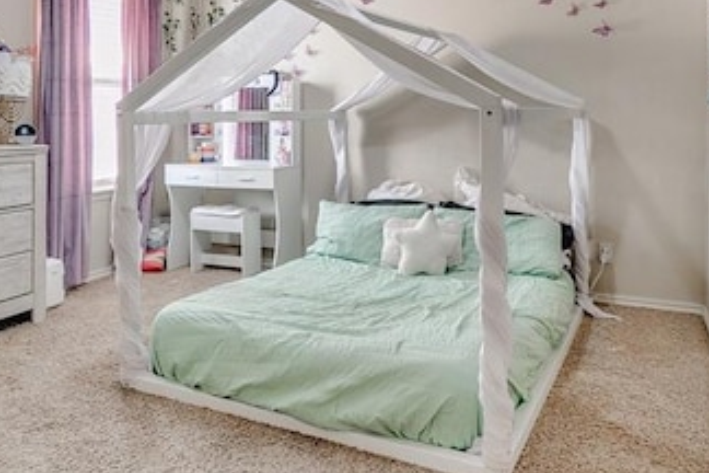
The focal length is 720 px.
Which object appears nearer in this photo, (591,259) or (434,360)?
(434,360)

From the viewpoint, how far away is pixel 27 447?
7.64 feet

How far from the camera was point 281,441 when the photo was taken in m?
2.47

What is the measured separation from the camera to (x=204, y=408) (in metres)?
2.69

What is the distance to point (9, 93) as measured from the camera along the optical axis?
12.1 feet

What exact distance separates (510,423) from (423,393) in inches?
10.7

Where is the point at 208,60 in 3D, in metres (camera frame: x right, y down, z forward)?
(-0.60, -0.72, 2.86)

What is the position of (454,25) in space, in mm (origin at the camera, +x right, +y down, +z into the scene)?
(607, -1321, 4509)

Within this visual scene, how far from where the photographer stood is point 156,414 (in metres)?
2.62

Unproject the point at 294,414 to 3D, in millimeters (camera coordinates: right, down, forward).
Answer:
(-216, 605, 2519)

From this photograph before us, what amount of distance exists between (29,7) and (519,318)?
3.24 metres

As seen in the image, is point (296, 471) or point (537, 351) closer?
point (296, 471)

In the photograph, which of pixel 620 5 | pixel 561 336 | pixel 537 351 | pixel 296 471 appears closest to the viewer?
pixel 296 471

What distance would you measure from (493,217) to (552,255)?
169cm

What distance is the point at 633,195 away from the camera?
4326 mm

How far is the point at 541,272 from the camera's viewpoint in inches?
148

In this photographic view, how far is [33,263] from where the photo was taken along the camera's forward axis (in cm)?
365

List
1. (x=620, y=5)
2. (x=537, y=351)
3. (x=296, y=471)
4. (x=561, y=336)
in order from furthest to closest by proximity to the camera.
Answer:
(x=620, y=5)
(x=561, y=336)
(x=537, y=351)
(x=296, y=471)

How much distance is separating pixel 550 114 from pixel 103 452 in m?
2.78

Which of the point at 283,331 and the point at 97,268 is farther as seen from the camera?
the point at 97,268

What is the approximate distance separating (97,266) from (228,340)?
2463 mm

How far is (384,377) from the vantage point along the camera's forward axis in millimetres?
2407

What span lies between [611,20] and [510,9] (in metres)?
0.56
